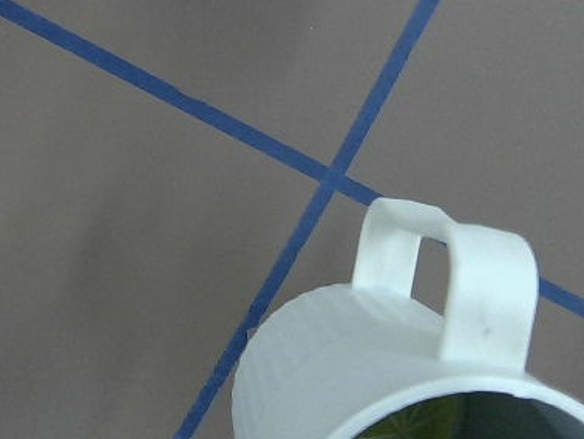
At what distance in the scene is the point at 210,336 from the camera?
1.389 feet

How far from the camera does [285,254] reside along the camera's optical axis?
41.8 centimetres

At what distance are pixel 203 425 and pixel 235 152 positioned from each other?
0.166 m

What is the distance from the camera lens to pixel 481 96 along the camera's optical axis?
0.412 metres

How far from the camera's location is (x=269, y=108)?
1.301 ft

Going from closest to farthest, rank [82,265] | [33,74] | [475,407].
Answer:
[475,407] < [33,74] < [82,265]

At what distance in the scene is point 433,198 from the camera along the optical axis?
42.2cm

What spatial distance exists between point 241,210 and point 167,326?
0.266 ft

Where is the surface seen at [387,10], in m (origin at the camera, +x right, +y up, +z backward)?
(0.052, 0.114, -0.392)

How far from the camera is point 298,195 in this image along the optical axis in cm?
41.1

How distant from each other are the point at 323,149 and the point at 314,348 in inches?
9.16

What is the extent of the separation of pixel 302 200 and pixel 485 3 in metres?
0.147

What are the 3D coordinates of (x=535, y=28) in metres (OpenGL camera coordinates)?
(0.133, 0.106, -0.407)

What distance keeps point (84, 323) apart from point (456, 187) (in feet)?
0.747

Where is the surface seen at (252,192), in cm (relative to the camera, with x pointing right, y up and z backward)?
(-2.2, 1.5, -40.6)

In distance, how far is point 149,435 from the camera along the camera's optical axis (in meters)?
0.433

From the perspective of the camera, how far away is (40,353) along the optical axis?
41.2 cm

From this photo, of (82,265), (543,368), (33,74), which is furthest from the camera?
(543,368)

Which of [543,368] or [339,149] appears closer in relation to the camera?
[339,149]

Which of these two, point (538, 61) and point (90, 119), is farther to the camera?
point (538, 61)

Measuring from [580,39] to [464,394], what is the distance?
0.870 feet

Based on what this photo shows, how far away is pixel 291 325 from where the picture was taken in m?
0.207

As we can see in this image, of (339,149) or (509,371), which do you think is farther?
(339,149)
